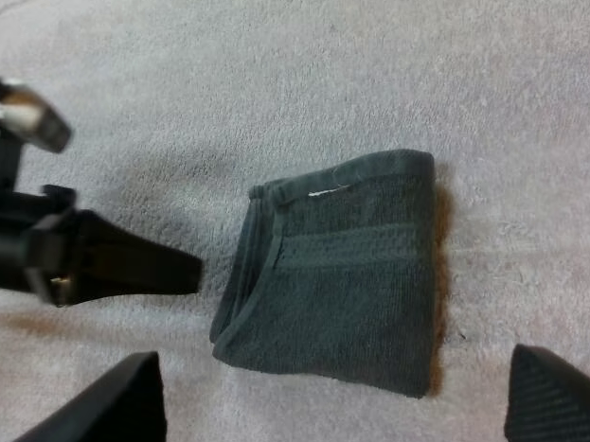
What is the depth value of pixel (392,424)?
34.0 cm

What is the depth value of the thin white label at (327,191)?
39.9 cm

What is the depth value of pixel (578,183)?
34.1 cm

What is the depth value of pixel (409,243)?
35.8 cm

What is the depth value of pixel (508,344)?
32.7 cm

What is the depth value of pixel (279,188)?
41.7 cm

